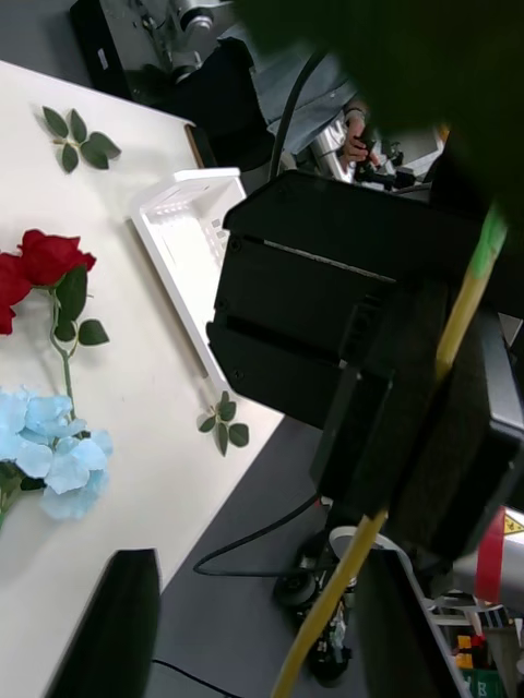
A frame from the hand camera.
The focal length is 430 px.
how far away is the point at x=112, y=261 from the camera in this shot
Roughly 65.5 centimeters.
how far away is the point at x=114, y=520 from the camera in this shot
Roughly 53.1 centimeters.
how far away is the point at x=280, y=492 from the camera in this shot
Roughly 244.4 centimeters.
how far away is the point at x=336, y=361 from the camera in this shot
Roughly 13.8 centimeters.
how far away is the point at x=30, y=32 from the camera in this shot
Roughly 168.5 centimeters.
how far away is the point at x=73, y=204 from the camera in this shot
Roughly 61.3 centimeters.
